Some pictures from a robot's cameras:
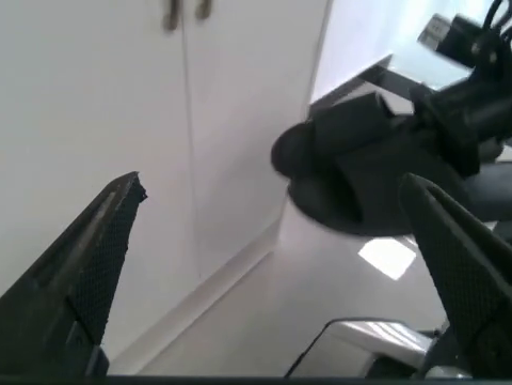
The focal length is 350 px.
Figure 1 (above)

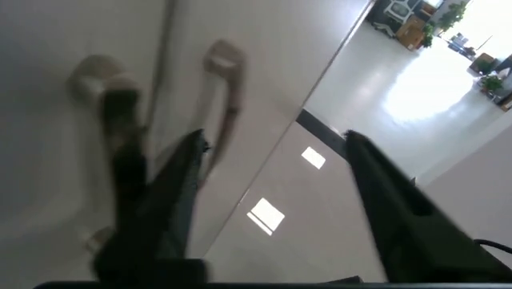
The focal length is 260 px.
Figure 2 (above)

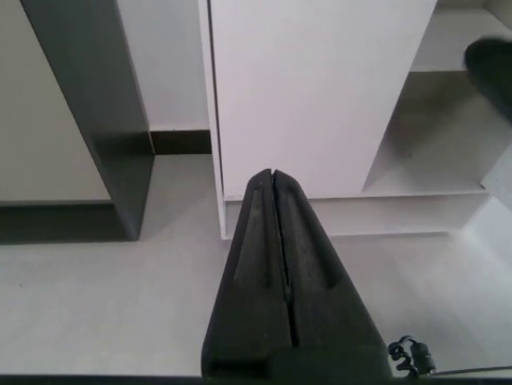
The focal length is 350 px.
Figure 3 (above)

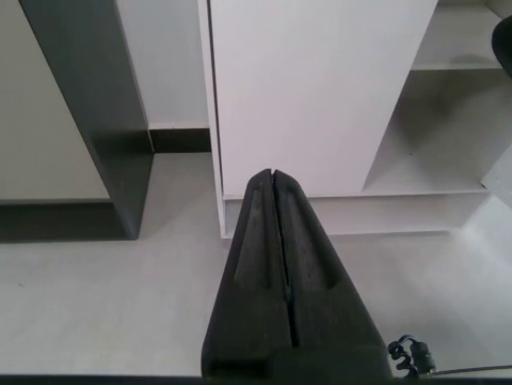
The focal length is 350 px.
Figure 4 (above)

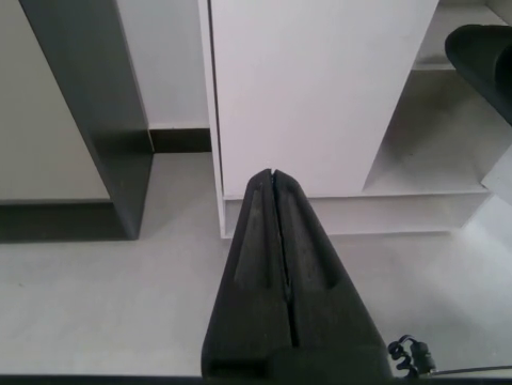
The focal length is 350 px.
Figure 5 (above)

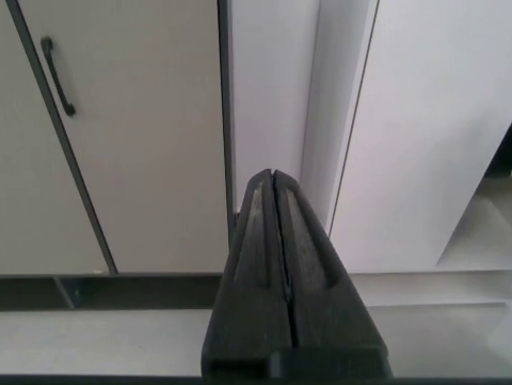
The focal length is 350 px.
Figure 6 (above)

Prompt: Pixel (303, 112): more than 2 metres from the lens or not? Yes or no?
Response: No.

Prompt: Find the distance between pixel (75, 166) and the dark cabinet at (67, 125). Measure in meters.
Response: 0.080 metres.

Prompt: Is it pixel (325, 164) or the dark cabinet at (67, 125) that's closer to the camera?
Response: The dark cabinet at (67, 125).

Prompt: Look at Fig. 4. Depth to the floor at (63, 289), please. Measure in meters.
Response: 0.700 metres.

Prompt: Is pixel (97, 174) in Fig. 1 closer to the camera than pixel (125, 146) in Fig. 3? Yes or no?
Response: Yes.

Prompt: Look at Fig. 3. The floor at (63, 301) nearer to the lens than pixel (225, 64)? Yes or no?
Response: No.

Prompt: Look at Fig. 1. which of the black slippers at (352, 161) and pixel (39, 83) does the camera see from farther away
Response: The black slippers at (352, 161).

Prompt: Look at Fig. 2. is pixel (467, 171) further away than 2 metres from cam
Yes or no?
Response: No.

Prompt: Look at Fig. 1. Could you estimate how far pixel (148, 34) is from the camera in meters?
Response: 0.357 metres.

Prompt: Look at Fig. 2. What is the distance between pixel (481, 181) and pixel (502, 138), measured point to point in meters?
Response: 0.205 metres.

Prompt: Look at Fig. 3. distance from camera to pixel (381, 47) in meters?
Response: 0.474 metres.

